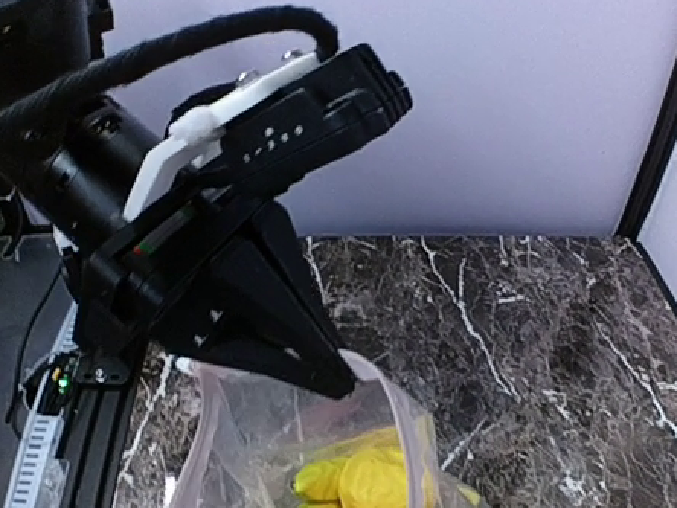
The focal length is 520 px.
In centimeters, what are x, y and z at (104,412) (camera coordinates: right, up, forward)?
(-25.9, -16.9, 51.7)

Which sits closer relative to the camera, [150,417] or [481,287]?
[150,417]

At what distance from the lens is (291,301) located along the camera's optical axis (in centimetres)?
18.9

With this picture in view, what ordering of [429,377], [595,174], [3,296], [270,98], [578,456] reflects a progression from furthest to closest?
[595,174] → [3,296] → [429,377] → [578,456] → [270,98]

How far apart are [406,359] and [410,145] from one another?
30.2cm

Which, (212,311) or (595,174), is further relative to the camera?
(595,174)

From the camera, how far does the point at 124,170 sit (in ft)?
0.591

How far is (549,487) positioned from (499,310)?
0.244 metres

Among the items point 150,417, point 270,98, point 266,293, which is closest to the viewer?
point 270,98

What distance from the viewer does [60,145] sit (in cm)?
17.6

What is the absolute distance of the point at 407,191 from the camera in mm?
760

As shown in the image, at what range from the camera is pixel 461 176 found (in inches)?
29.30

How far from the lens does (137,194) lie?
0.536ft

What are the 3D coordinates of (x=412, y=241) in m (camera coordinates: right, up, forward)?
(0.105, 0.018, 0.737)

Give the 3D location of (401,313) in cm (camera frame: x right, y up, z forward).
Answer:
(7.7, -7.3, 63.3)

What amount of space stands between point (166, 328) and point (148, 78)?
556mm

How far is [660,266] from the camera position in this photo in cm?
71.1

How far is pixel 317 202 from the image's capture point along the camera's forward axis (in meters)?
0.770

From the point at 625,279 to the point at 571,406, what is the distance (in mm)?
261

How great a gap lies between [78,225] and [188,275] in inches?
2.06

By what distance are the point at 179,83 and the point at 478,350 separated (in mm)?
514

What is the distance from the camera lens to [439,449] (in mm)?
491

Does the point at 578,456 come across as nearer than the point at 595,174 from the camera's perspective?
Yes
